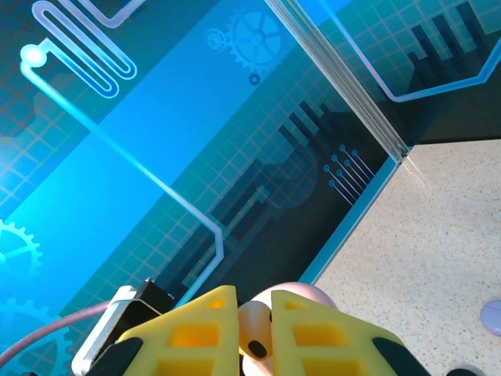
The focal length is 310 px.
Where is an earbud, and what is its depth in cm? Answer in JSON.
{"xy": [254, 313], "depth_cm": 8.9}
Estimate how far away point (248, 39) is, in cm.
71.6
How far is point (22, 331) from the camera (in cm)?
59.8
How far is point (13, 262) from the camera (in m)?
0.585
